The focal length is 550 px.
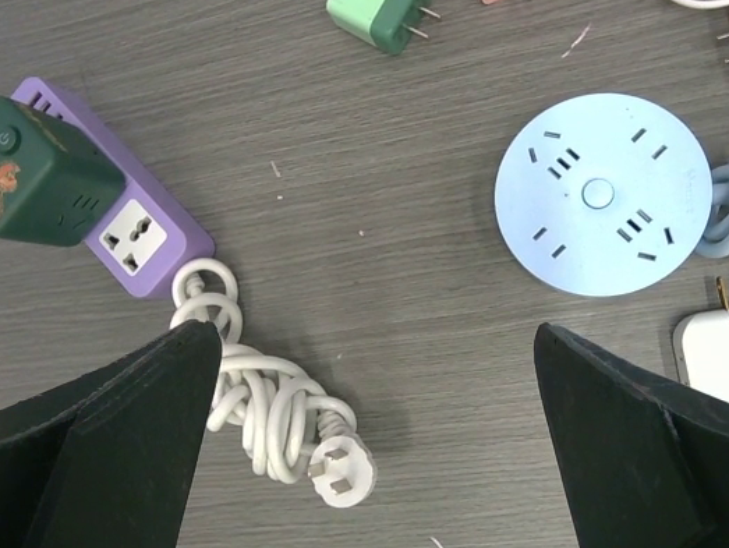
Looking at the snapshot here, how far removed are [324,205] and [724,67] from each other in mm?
228

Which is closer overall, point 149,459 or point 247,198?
point 149,459

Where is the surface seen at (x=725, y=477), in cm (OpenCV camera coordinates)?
(4.6, 2.6, 6.7)

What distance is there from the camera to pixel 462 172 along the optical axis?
1.007 ft

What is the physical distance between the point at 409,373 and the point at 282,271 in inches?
3.80

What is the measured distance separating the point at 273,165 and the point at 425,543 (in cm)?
23.7

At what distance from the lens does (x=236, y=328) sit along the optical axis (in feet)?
1.079

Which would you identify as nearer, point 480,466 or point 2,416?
point 2,416

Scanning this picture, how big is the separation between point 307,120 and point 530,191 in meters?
0.141

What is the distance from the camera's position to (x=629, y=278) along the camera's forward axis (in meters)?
0.253

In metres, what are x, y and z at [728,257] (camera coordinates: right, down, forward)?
(0.188, -0.009, 0.272)

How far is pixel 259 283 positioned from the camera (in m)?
0.335

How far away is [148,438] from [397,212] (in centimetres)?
22.8

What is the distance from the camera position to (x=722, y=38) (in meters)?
0.268

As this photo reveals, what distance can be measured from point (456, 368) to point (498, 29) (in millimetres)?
192

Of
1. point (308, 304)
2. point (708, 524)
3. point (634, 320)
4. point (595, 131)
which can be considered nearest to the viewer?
point (708, 524)

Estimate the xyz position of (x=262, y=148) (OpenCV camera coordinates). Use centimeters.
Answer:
(-6.2, -7.7, 33.7)

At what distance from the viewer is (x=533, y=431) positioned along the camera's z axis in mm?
294

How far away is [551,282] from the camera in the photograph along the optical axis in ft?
0.868

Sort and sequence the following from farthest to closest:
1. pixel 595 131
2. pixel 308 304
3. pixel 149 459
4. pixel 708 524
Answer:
pixel 308 304 → pixel 595 131 → pixel 149 459 → pixel 708 524

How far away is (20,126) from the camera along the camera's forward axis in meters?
0.273

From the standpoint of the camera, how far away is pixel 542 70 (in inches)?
11.71
